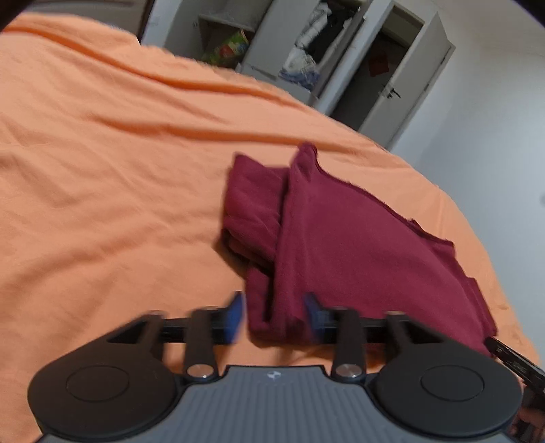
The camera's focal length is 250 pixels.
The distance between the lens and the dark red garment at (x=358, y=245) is twenty-six centimetres.
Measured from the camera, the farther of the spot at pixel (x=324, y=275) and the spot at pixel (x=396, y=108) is the spot at pixel (x=396, y=108).
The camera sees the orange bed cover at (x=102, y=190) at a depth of eighteen centimetres.
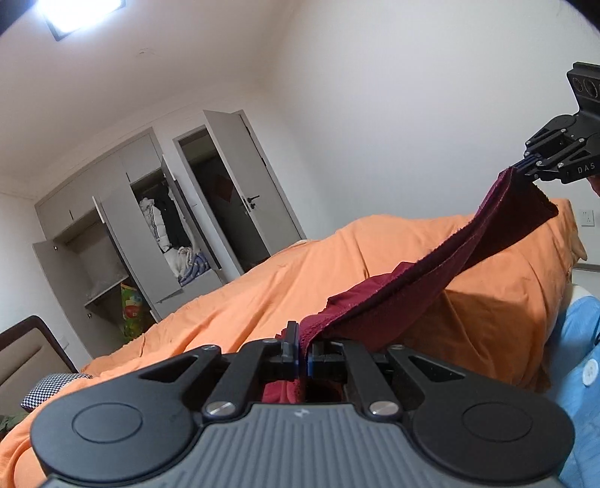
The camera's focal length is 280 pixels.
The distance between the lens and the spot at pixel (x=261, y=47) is two hundred forty centimetres.
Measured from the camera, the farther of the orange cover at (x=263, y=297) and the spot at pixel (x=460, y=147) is the spot at pixel (x=460, y=147).
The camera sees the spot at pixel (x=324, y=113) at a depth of two hundred thirty-one centimetres.
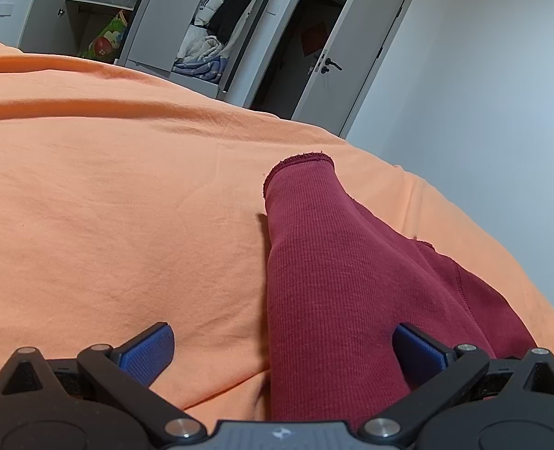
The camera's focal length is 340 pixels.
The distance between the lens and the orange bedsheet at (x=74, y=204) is eighteen centimetres.
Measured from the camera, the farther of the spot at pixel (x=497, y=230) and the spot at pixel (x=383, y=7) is the spot at pixel (x=383, y=7).
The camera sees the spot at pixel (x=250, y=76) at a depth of two hundred fifty centimetres.
